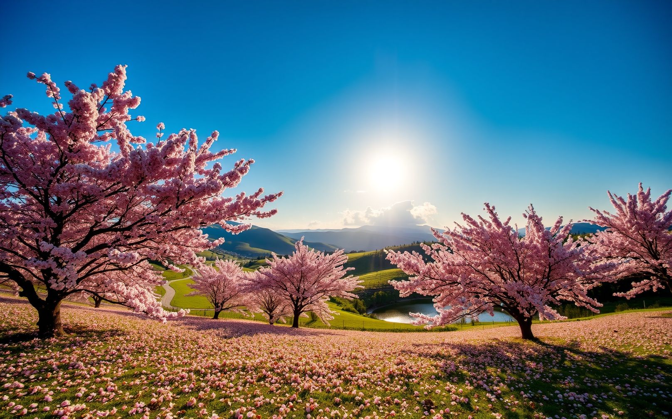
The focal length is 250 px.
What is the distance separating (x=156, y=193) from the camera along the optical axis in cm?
650

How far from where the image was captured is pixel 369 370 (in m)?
8.82

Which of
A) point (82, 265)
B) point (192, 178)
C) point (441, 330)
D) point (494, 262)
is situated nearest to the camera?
point (192, 178)

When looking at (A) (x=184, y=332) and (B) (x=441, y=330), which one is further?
(B) (x=441, y=330)

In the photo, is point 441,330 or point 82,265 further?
point 441,330

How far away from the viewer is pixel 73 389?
5934mm

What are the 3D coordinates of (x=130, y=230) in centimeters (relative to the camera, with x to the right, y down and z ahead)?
(-664, 67, 797)

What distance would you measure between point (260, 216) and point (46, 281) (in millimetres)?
8403

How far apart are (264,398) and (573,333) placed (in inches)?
858

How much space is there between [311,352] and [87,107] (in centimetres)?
1201

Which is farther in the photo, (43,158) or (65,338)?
(65,338)

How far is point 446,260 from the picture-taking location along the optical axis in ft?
45.4

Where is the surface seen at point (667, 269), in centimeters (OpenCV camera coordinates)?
(1833, 330, 1360)

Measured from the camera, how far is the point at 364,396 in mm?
6633

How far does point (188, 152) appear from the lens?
6.95 metres

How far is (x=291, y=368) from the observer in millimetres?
8555

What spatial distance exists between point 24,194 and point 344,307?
72.1 meters

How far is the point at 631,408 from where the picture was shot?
240 inches

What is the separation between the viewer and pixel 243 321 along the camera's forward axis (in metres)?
28.3

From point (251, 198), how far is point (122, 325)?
14.2m

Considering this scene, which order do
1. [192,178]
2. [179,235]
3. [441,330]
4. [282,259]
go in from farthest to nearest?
[441,330] > [282,259] > [179,235] > [192,178]

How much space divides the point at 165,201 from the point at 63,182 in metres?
3.57

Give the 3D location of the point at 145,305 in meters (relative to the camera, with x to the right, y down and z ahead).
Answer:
(-6.49, 3.28, 8.38)
